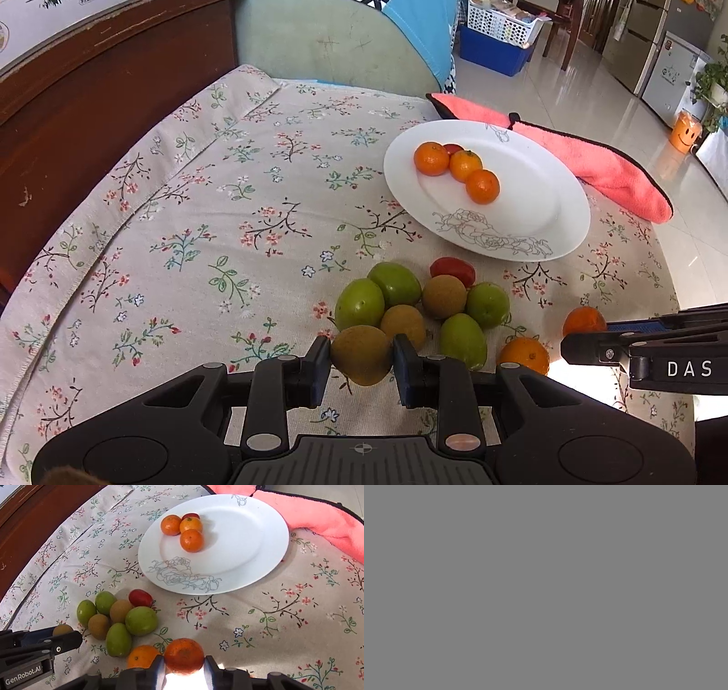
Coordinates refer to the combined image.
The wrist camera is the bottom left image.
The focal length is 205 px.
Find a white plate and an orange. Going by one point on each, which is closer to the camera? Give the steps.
White plate: at (254, 548), depth ~ 23.1 cm
Orange: at (184, 654), depth ~ 13.5 cm
Compare the depths: 13.5 < 23.1
Closer to the camera: orange
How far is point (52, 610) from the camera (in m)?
0.283
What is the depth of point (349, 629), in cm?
16.2
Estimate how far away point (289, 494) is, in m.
0.231
